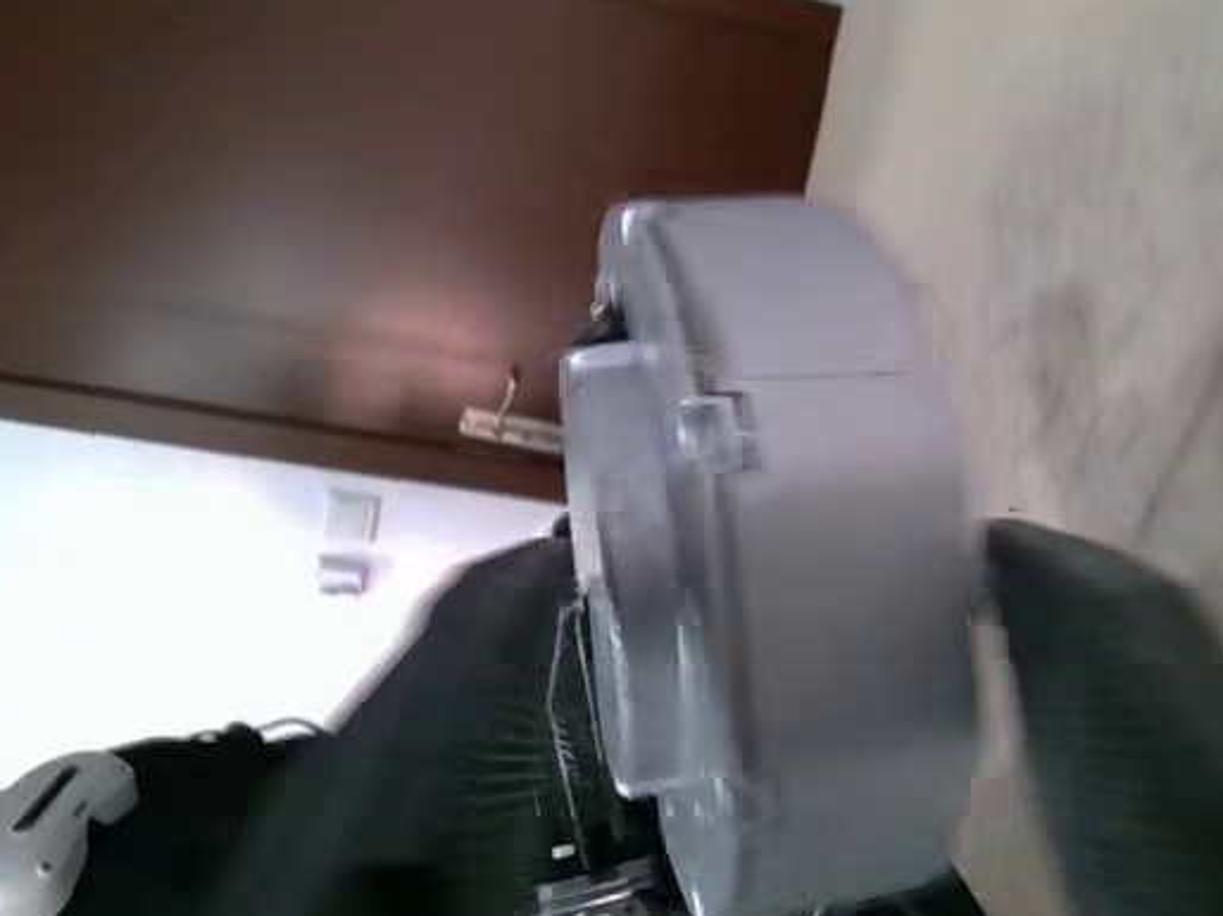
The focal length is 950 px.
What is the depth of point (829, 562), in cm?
9.2
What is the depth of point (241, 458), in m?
1.190
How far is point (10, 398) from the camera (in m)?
1.147
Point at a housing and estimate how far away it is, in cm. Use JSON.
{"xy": [779, 569], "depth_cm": 9.1}
